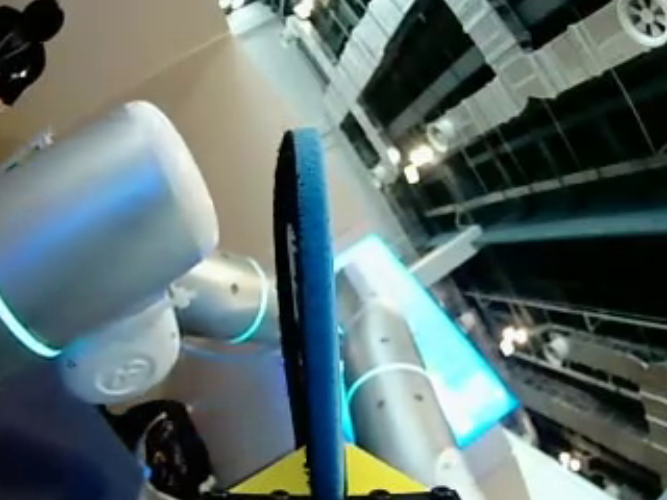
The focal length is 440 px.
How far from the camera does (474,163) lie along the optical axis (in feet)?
24.910

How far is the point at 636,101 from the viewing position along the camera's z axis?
4124mm

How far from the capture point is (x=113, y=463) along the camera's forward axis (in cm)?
79.0

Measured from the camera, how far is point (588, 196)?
566.9 cm

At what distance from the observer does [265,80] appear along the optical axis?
8.149 ft

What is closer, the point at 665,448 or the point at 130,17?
the point at 130,17

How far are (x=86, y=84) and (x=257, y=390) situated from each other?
1974 mm

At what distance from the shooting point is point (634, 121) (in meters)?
4.316

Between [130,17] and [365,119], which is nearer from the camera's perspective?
[130,17]

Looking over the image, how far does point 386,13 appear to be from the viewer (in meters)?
5.957

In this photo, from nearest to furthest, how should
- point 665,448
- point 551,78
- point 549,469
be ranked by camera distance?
1. point 549,469
2. point 551,78
3. point 665,448

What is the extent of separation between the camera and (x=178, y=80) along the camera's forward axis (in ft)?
7.853

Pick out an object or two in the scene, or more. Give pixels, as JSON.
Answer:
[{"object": "insole", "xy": [309, 309]}]

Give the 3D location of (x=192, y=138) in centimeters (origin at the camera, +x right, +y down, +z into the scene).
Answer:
(-78.9, -63.4, 234.7)

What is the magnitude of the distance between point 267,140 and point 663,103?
4.466 metres

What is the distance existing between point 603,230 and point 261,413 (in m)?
5.094

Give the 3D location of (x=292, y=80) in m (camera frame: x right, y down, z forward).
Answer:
(-0.859, -3.612, 8.867)

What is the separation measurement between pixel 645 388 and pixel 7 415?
25.941 ft
